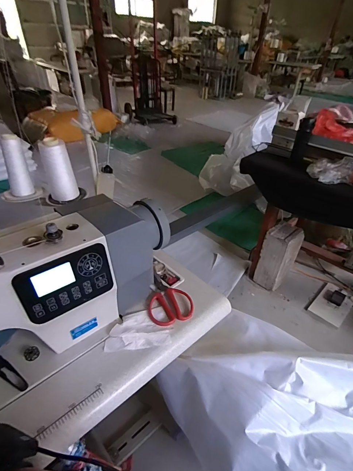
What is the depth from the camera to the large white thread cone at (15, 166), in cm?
80.5
